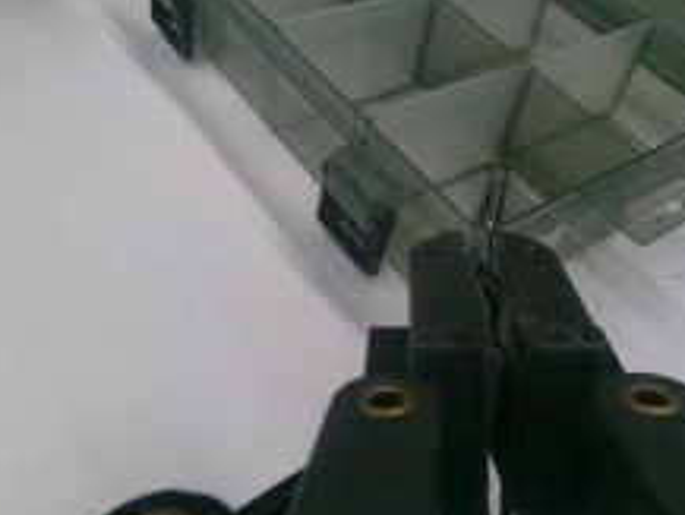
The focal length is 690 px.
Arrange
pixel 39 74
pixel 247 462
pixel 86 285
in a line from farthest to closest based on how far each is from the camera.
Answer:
pixel 39 74, pixel 86 285, pixel 247 462

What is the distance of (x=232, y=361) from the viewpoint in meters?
0.18

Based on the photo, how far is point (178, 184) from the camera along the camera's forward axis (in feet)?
0.72

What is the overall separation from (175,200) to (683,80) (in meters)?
0.18

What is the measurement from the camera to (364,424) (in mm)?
67

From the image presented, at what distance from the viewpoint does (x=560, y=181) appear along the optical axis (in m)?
0.22

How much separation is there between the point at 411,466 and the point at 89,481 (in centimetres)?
12.0

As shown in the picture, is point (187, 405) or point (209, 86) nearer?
point (187, 405)

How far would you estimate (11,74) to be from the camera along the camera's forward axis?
9.71 inches

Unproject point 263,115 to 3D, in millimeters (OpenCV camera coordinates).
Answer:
(-26, -49, 239)

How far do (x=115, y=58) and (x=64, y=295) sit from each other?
0.352 feet

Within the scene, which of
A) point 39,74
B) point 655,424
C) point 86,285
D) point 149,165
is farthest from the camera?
point 39,74

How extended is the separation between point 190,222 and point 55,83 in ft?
0.27

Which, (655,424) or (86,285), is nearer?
(655,424)

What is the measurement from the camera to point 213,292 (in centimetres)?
19.5

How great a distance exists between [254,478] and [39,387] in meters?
0.06

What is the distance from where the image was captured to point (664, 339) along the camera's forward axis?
0.20 metres

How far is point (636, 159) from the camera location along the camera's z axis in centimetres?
18.3

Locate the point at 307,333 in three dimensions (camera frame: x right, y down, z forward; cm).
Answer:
(-0.9, 2.0, 18.9)

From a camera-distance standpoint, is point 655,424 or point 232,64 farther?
point 232,64

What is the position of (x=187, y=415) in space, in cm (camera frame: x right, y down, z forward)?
(-3.7, 3.8, 17.1)

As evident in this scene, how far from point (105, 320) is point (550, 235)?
0.394 ft

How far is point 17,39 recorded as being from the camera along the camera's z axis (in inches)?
10.20
